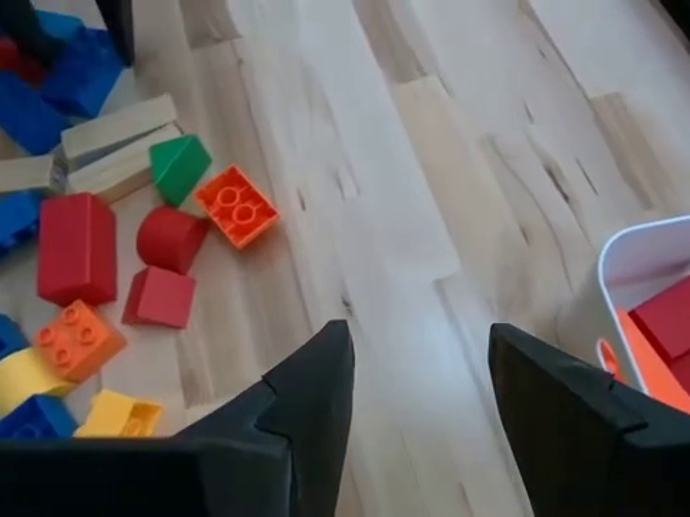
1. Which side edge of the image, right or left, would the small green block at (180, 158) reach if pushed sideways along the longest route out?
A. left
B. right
B.
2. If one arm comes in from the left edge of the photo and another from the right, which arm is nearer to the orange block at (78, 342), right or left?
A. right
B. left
B.
